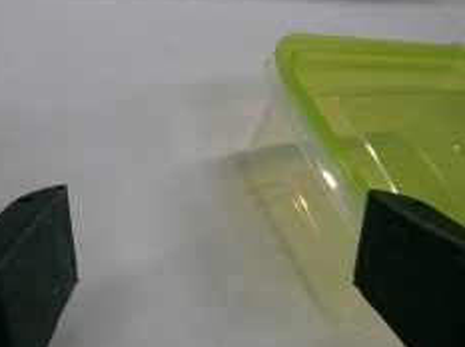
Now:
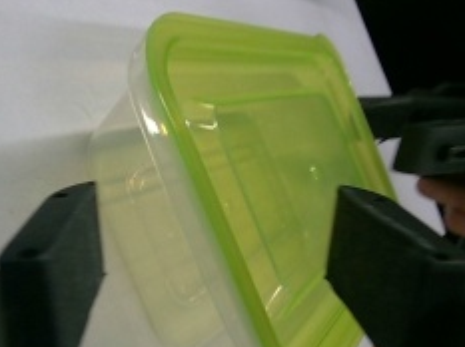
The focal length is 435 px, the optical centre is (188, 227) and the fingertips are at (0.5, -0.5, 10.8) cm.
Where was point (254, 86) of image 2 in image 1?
[389, 87]
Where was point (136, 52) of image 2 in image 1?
[267, 66]
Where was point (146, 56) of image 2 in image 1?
[278, 69]
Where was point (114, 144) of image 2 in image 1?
[269, 156]
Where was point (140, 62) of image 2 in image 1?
[273, 73]
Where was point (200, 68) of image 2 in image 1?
[329, 74]
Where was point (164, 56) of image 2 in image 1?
[291, 65]
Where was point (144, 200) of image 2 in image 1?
[299, 198]
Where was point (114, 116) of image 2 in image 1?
[261, 132]
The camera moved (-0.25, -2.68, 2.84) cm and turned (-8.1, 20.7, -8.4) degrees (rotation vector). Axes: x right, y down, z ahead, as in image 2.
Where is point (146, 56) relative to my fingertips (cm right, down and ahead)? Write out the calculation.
In image 1: (278, 69)
Lens distortion: small
With the camera's turn undone = (278, 69) rotated by (8.1, -20.7, 8.4) degrees = (148, 3)
Disparity in y = 3 - 56 = -53 px
Pixels from centre = 3 - 227 = -224 px
Depth = (focal length × move down - pixels from centre × move ahead) / disparity = (435 × (-2.68) - (-224) × 2.84) / (-53) = (-1165.8 - (-636.16)) / (-53) = -529.64 / (-53) = 10.0 cm
Right of the camera = (x - centre x) × depth / focal length = (146 - 188) × 10.0 / 435 = -1.0 cm
Down from the camera = (y - centre y) × depth / focal length = (56 - 227) × 10.0 / 435 = -3.9 cm
Offset = (right, down, depth) - fingertips = (-1.0, -3.9, 10.0) - (0.5, -0.5, 10.8) = (-1.5, -3.4, -0.8) cm
Between the fingers? no
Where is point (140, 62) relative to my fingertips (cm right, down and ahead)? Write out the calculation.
In image 1: (273, 73)
Lens distortion: small
With the camera's turn undone = (273, 73) rotated by (8.1, -20.7, 8.4) degrees = (142, 5)
Disparity in y = 5 - 62 = -57 px
Pixels from centre = 5 - 227 = -222 px
Depth = (focal length × move down - pixels from centre × move ahead) / disparity = (435 × (-2.68) - (-222) × 2.84) / (-57) = (-1165.8 - (-630.48)) / (-57) = -535.32 / (-57) = 9.4 cm
Right of the camera = (x - centre x) × depth / focal length = (140 - 188) × 9.4 / 435 = -1.0 cm
Down from the camera = (y - centre y) × depth / focal length = (62 - 227) × 9.4 / 435 = -3.6 cm
Offset = (right, down, depth) - fingertips = (-1.0, -3.6, 9.4) - (0.5, -0.5, 10.8) = (-1.5, -3.1, -1.4) cm
Between the fingers? no
